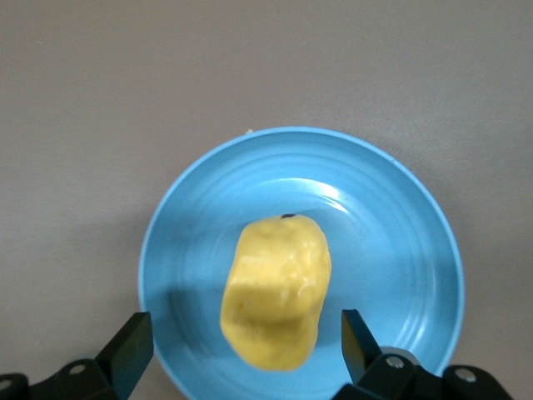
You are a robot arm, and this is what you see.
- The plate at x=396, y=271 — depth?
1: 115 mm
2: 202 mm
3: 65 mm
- 2: 202 mm
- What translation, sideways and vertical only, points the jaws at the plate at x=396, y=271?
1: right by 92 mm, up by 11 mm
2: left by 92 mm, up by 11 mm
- 1: right by 92 mm, up by 11 mm
